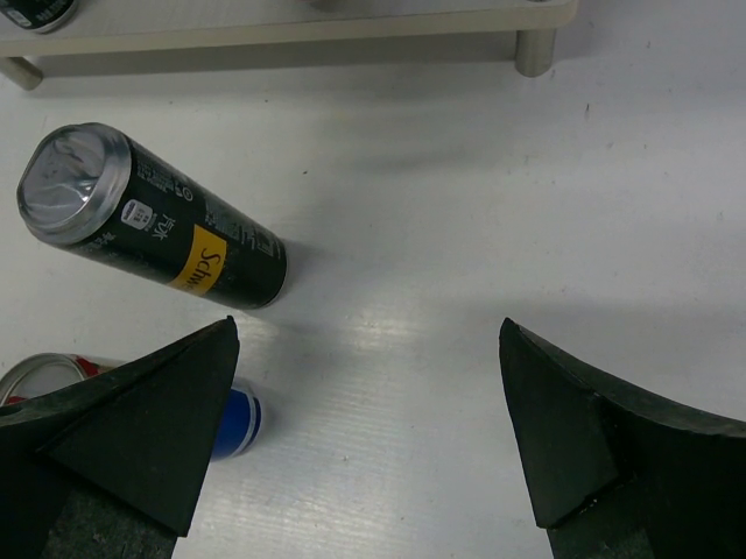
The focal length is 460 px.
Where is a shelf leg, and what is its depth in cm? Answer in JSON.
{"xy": [534, 49], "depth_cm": 28.8}
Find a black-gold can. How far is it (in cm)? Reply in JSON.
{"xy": [99, 198], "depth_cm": 17.6}
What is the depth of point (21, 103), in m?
0.430
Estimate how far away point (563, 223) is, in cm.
27.5
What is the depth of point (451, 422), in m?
0.259
